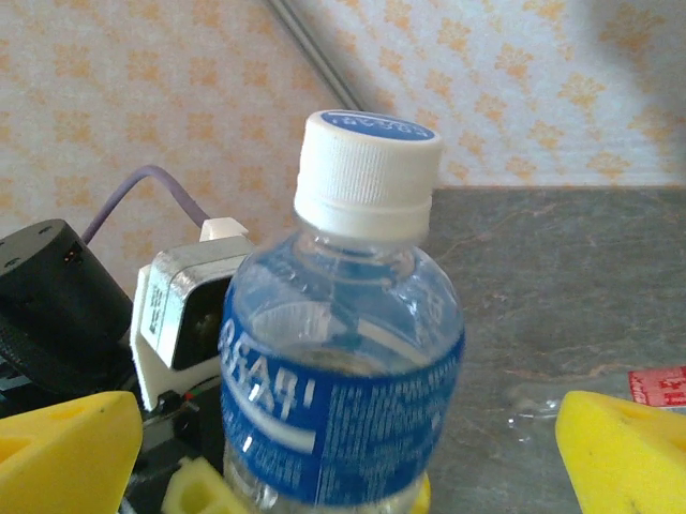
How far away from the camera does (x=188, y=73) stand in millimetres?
687

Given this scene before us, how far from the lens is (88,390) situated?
20.7 centimetres

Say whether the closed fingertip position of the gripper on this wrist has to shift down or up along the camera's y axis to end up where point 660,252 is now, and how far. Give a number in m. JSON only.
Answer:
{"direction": "up", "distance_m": 0.037}

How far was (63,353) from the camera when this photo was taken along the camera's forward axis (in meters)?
0.194

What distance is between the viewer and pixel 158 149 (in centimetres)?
68.1

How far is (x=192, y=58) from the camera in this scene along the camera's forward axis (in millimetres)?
688

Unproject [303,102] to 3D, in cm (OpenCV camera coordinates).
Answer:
(-8.4, -29.1, 80.3)

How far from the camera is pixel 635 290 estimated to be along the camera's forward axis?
48.0 cm

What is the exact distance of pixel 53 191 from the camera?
0.614m

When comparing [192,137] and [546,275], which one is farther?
[192,137]

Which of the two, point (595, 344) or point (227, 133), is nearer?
point (595, 344)

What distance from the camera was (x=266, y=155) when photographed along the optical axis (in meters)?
0.780

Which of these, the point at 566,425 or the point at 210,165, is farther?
the point at 210,165

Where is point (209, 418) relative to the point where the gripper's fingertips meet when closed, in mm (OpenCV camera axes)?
(-54, 28, 68)

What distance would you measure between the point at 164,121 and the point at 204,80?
0.098 metres

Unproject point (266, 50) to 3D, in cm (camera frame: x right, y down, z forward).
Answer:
(-14.6, -36.5, 74.9)

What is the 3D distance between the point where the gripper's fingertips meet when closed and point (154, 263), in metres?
0.089

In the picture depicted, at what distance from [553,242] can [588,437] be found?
58.0cm

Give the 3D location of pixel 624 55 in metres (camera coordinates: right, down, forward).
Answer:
(0.309, -0.222, 0.463)

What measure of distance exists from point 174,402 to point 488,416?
421 millimetres

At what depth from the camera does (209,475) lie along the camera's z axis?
0.446 feet

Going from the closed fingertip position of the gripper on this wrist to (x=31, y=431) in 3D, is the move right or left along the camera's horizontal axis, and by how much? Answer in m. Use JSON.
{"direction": "left", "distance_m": 0.055}

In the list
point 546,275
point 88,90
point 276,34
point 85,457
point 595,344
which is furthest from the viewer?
point 276,34

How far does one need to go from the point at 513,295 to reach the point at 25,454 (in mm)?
592

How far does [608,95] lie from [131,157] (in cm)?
68.4

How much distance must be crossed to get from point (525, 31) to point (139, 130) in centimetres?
57.6

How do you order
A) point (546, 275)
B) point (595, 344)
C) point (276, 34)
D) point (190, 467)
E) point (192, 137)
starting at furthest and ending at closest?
point (276, 34) > point (192, 137) > point (546, 275) > point (595, 344) > point (190, 467)
